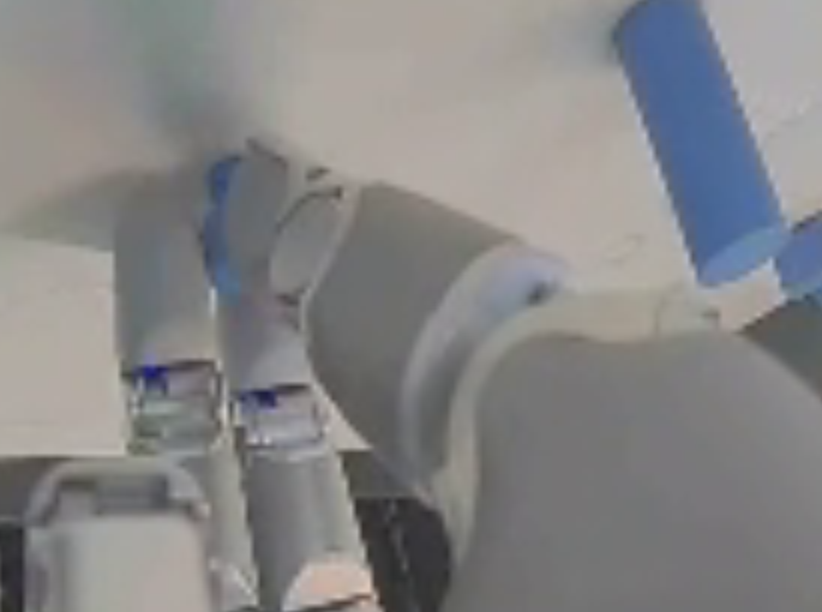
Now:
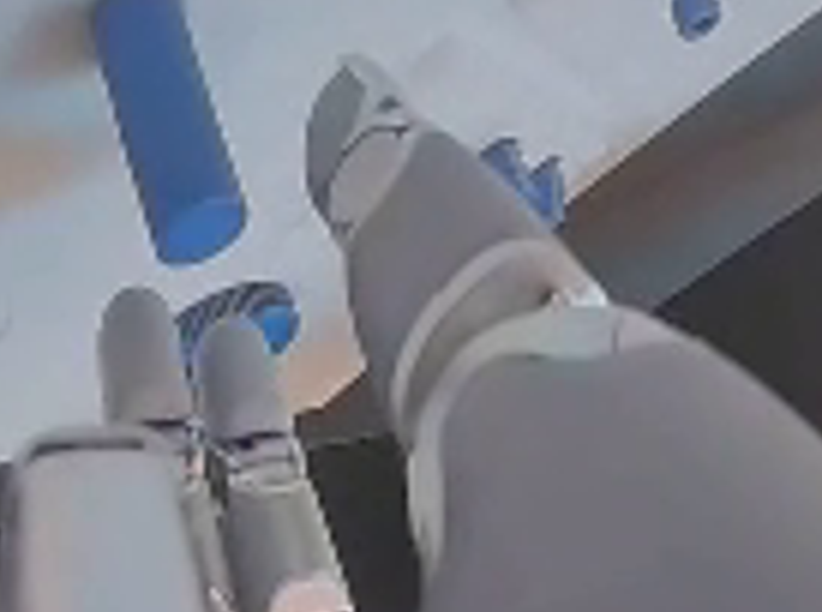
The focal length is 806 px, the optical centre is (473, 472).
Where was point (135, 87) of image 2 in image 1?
[666, 97]
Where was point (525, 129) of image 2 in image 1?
out of view
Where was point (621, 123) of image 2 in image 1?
out of view
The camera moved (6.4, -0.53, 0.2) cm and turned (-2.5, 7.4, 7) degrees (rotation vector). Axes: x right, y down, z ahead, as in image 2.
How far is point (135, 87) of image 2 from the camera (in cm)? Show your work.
Match in image 1: (666, 97)
Lens distortion: too large to triangulate
Depth ≈ 11.7 cm
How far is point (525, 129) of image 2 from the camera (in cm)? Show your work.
Match in image 1: out of view, so can't triangulate
Depth ≈ 26.0 cm
